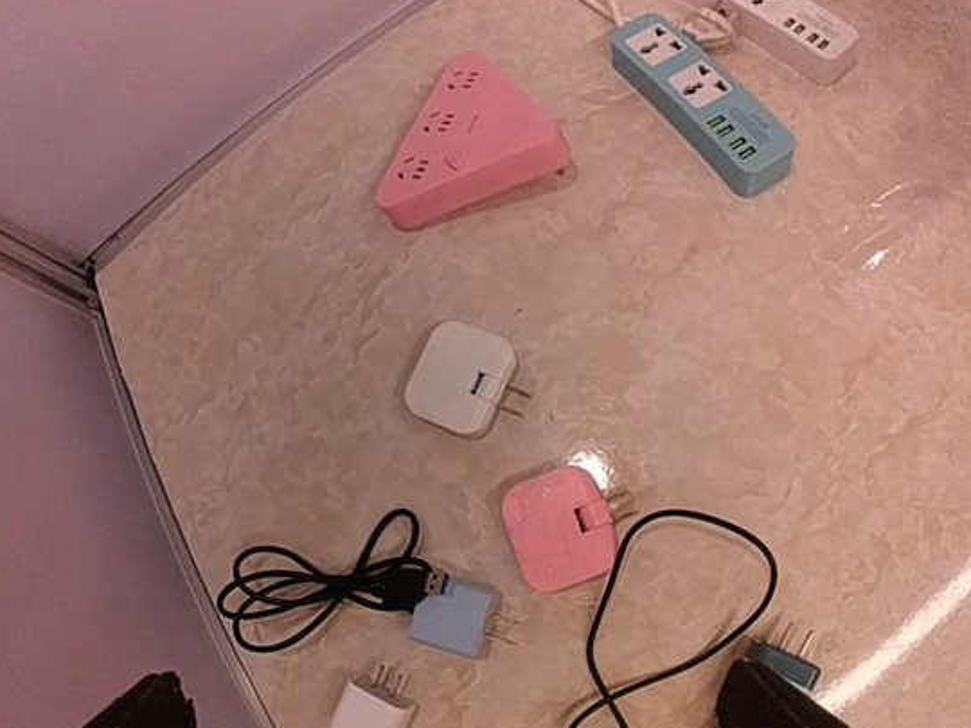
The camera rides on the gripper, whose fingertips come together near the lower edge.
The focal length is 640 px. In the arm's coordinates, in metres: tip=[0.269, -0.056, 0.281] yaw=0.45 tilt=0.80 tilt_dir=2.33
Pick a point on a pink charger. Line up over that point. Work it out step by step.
Pink charger: at (560, 520)
Where the gripper would land: (592, 614)
Gap right in the image ≈ -0.015 m
Gap up in the image ≈ 0.055 m
Image right, in the arm's axes = (cos(yaw), sin(yaw)) = (cos(0.45), sin(0.45)) = (0.900, 0.435)
Image up, in the arm's axes = (-sin(yaw), cos(yaw)) = (-0.435, 0.900)
Move = gap right × image right + gap up × image up = -0.015 × (0.900, 0.435) + 0.055 × (-0.435, 0.900) = (-0.037, 0.043) m
Target = tip + move = (0.269, -0.056) + (-0.037, 0.043) = (0.232, -0.013) m
Length of the move = √((-0.037)² + 0.043²) = 0.057 m
Already lined up (within 0.02 m)? 0.057 ≥ 0.02, so no
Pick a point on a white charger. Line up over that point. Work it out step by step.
White charger: at (461, 378)
Where the gripper would land: (592, 614)
Gap right in the image ≈ -0.070 m
Gap up in the image ≈ 0.145 m
Image right, in the arm's axes = (cos(yaw), sin(yaw)) = (cos(0.45), sin(0.45)) = (0.900, 0.435)
Image up, in the arm's axes = (-sin(yaw), cos(yaw)) = (-0.435, 0.900)
Move = gap right × image right + gap up × image up = -0.070 × (0.900, 0.435) + 0.145 × (-0.435, 0.900) = (-0.126, 0.100) m
Target = tip + move = (0.269, -0.056) + (-0.126, 0.100) = (0.143, 0.044) m
Length of the move = √((-0.126)² + 0.100²) = 0.161 m
Already lined up (within 0.02 m)? 0.161 ≥ 0.02, so no
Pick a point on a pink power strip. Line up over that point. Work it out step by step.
Pink power strip: at (481, 139)
Where the gripper would land: (592, 614)
Gap right in the image ≈ -0.043 m
Gap up in the image ≈ 0.300 m
Image right, in the arm's axes = (cos(yaw), sin(yaw)) = (cos(0.45), sin(0.45)) = (0.900, 0.435)
Image up, in the arm's axes = (-sin(yaw), cos(yaw)) = (-0.435, 0.900)
Move = gap right × image right + gap up × image up = -0.043 × (0.900, 0.435) + 0.300 × (-0.435, 0.900) = (-0.169, 0.251) m
Target = tip + move = (0.269, -0.056) + (-0.169, 0.251) = (0.100, 0.195) m
Length of the move = √((-0.169)² + 0.251²) = 0.303 m
Already lined up (within 0.02 m)? 0.303 ≥ 0.02, so no
